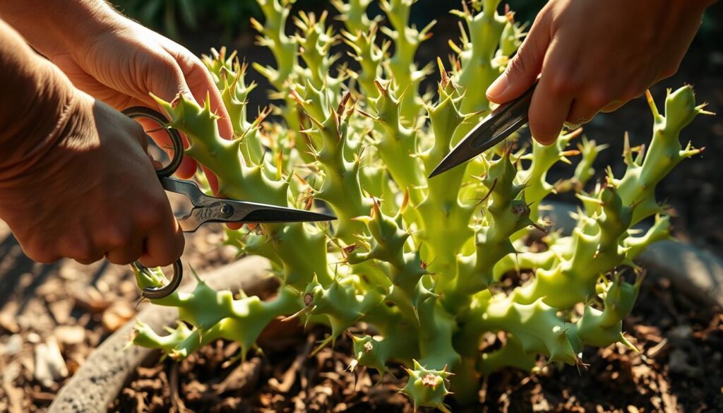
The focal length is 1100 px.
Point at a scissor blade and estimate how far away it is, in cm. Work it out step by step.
Pixel: (246, 214)
Edge pixels: (178, 218), (335, 217)
Span in pixels = sqrt((335 - 178)**2 + (218 - 217)**2) = 157 px
True span ~ 9.9 cm
Depth = focal length * true span / span in pixels = 1100 * 9.9 / 157 = 69.4 cm
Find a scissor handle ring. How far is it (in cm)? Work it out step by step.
Pixel: (168, 130)
Edge pixels: (142, 106), (178, 168)
Span in pixels = sqrt((178 - 142)**2 + (168 - 106)**2) = 72 px
True span ~ 4.6 cm
Depth = focal length * true span / span in pixels = 1100 * 4.6 / 72 = 70.3 cm
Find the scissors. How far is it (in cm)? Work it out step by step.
Pixel: (207, 203)
Edge pixels: (123, 112), (332, 219)
Span in pixels = sqrt((332 - 123)**2 + (219 - 112)**2) = 235 px
True span ~ 15.1 cm
Depth = focal length * true span / span in pixels = 1100 * 15.1 / 235 = 70.7 cm
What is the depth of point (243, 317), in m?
0.771
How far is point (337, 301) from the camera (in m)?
0.711
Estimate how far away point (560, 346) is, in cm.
71.1
